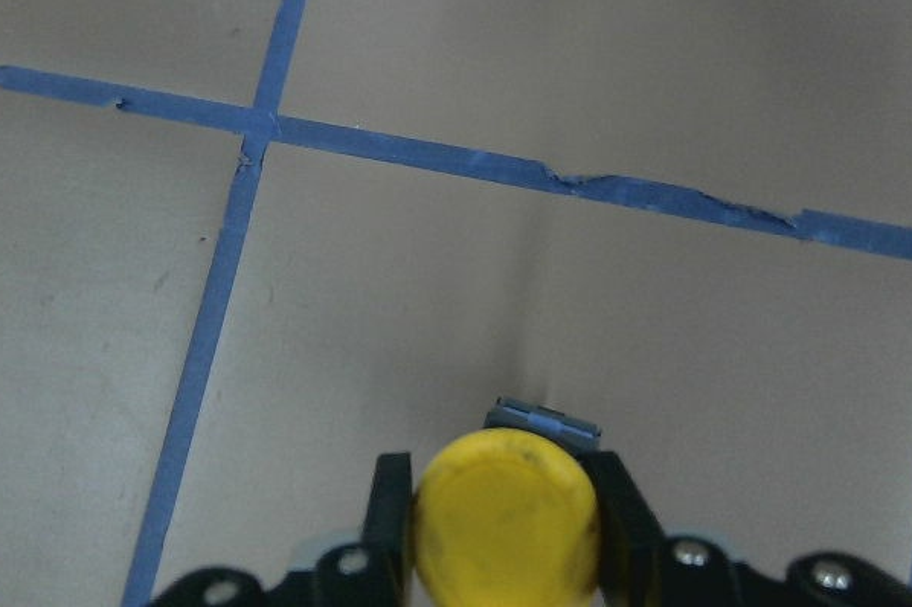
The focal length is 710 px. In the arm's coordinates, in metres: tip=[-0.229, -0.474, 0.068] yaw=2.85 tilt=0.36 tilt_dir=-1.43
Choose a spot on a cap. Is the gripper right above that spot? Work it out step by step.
Cap: pixel (504, 514)
Where the gripper would land: (497, 496)
Gap right in the image ≈ 0.003 m
Gap up in the image ≈ -0.001 m
Image right, in the arm's axes = (cos(yaw), sin(yaw)) = (cos(2.85), sin(2.85)) = (-0.958, 0.287)
Image up, in the arm's axes = (-sin(yaw), cos(yaw)) = (-0.287, -0.958)
Move = gap right × image right + gap up × image up = 0.003 × (-0.958, 0.287) + (-0.001) × (-0.287, -0.958) = (-0.003, 0.002) m
Goal = tip + move = (-0.229, -0.474) + (-0.003, 0.002) = (-0.232, -0.472) m
Length of the move = √((-0.003)² + 0.002²) = 0.004 m
Lined up (within 0.02 m)? 0.004 < 0.02, so yes
